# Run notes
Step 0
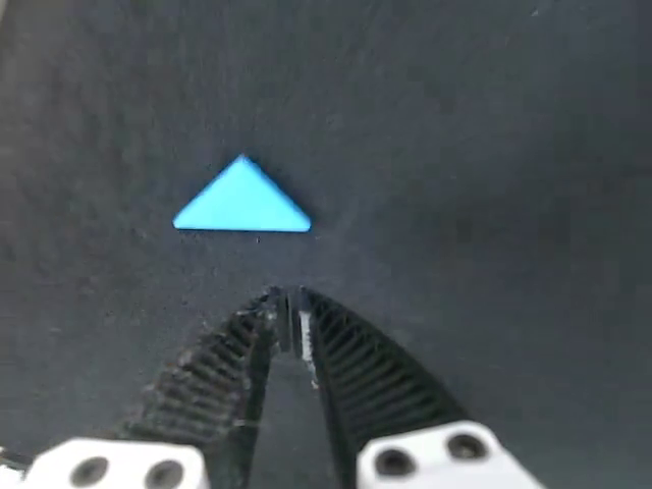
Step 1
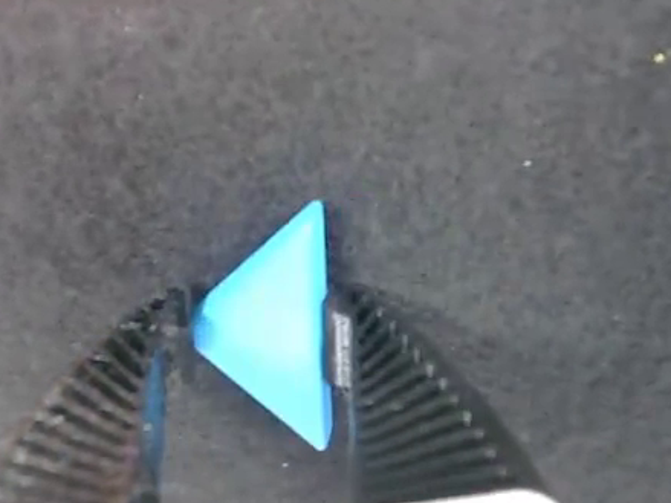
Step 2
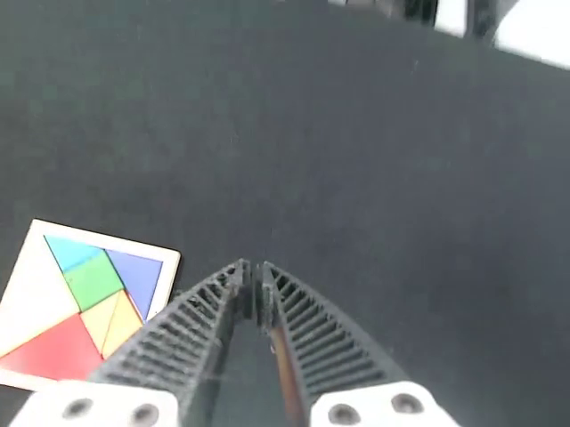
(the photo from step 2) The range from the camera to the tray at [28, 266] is 0.32 m.
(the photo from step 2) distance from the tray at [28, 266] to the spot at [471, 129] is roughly 0.40 m
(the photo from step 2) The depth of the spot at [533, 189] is 0.37 m.
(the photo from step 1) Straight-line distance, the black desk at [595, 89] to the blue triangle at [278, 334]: 0.06 m.
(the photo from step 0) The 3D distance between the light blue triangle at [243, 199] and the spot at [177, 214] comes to 0.03 m.
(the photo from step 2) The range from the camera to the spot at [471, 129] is 0.37 m.
